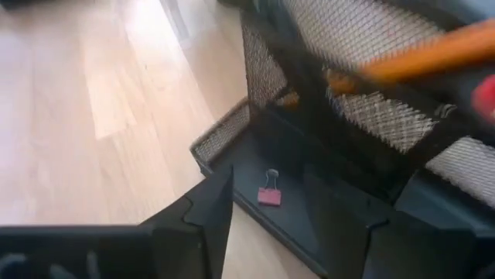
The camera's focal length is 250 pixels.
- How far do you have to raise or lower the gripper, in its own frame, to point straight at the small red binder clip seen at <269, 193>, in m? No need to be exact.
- Shift 0.04 metres down.
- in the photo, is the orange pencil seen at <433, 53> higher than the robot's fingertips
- Yes.
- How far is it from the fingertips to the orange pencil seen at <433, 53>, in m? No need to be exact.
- Approximately 0.08 metres.
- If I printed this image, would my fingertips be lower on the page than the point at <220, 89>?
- Yes.
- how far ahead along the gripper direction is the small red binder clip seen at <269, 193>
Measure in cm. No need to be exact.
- 5 centimetres ahead.
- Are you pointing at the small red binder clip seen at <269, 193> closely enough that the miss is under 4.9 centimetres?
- Yes.
